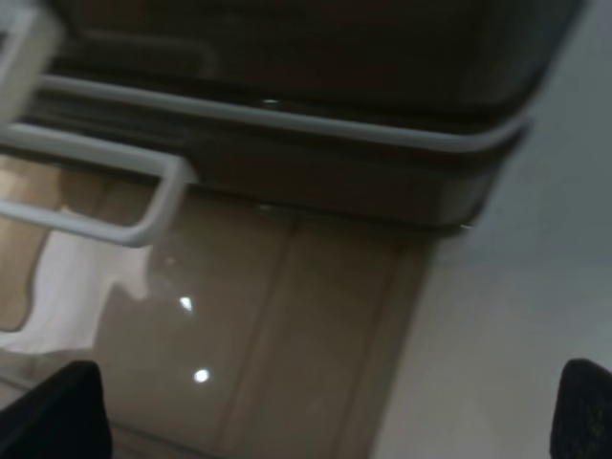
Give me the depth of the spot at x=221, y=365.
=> Roughly 35.4 cm.
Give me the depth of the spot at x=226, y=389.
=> Roughly 35.1 cm.
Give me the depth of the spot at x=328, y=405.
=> Roughly 34.1 cm.
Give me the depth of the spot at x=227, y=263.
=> Roughly 36.5 cm.
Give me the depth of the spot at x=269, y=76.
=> Roughly 18.9 cm.
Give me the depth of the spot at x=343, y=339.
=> Roughly 34.6 cm.
